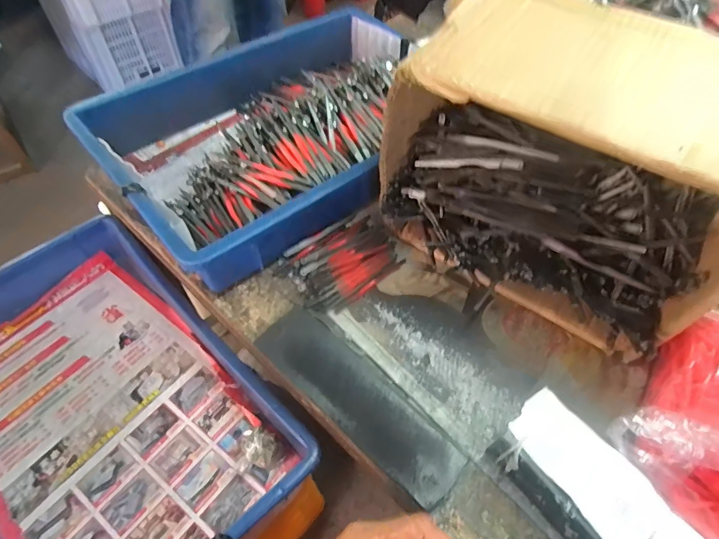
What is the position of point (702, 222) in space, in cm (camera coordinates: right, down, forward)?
(29.0, -3.9, 36.8)

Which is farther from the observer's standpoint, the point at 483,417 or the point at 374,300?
the point at 374,300

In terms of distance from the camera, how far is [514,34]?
1.087 feet

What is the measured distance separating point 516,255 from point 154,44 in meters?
1.717

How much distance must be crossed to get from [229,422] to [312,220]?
0.798ft

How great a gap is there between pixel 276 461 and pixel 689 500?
0.363 metres

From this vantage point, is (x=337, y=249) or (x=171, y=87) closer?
(x=337, y=249)

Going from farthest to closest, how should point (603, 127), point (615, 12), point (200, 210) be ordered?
point (200, 210)
point (615, 12)
point (603, 127)

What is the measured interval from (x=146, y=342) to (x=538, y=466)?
45.9 cm

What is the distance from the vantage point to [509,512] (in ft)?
1.096

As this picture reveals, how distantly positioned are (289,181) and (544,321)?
0.978 ft

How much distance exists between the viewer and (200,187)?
469 millimetres

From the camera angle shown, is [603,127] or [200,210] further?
[200,210]

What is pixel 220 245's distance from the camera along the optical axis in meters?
0.398

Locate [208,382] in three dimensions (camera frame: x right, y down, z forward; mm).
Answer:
(-176, 134, 505)

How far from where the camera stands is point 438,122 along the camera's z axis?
0.437 meters

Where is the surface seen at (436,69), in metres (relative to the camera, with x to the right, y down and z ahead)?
(0.057, -0.146, 0.332)

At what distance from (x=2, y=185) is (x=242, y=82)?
1090mm

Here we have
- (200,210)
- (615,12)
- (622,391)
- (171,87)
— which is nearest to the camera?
(615,12)

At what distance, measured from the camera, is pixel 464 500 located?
34.0 cm

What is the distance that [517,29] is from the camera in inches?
13.19

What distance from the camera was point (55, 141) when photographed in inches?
50.81

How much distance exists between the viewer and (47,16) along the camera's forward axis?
1.737 meters
